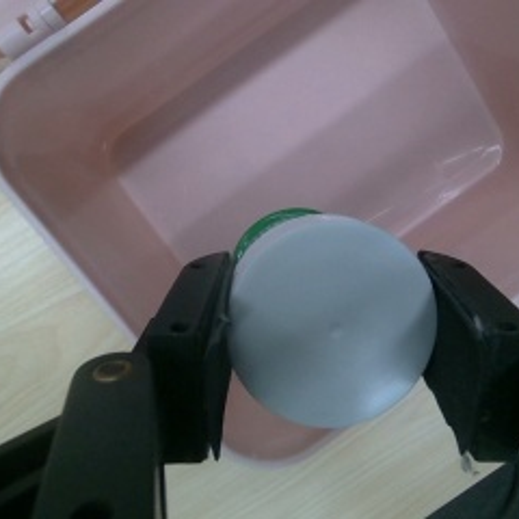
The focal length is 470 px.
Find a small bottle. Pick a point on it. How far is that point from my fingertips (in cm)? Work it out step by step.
Where the fingertips would meet: pixel (321, 286), depth ≈ 11.2 cm
Small bottle: pixel (325, 318), depth ≈ 8.7 cm
Forward = object depth - fingertip depth = 8.7 - 11.2 = -2.5 cm
Right of the fingertips ≈ -0.2 cm
Down from the fingertips ≈ 0.4 cm
Total distance = √(forward² + right² + down²) = √((-2.5)² + (-0.2)² + 0.4²) = 2.5 cm
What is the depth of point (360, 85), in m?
0.271
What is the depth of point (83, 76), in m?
0.170
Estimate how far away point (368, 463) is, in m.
0.315
